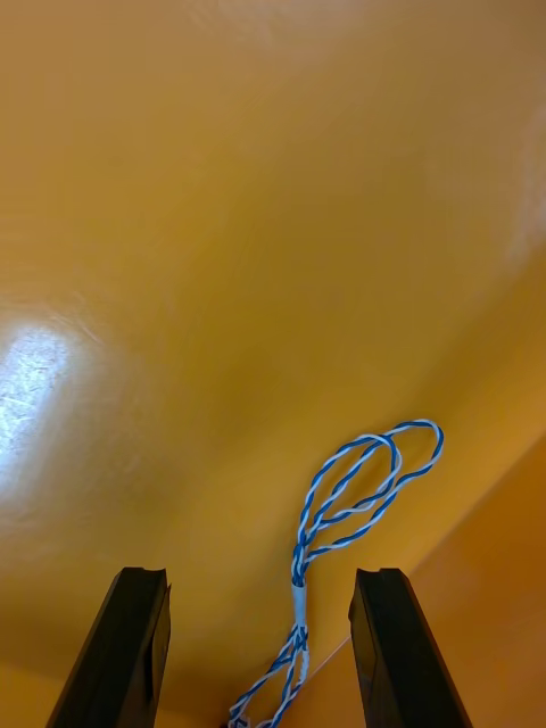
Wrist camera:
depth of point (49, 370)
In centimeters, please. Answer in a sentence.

The estimated depth of point (49, 370) from the camera is 12.3 centimeters.

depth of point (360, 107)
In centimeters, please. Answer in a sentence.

The estimated depth of point (360, 107) from the camera is 10.5 centimeters.

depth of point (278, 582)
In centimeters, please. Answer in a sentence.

The estimated depth of point (278, 582) from the camera is 16.0 centimeters.

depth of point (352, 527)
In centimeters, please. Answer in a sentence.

The estimated depth of point (352, 527) from the camera is 15.3 centimeters.

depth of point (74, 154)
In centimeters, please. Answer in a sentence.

The estimated depth of point (74, 154) from the camera is 10.3 centimeters.

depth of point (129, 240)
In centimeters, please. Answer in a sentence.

The estimated depth of point (129, 240) from the camera is 11.2 centimeters.

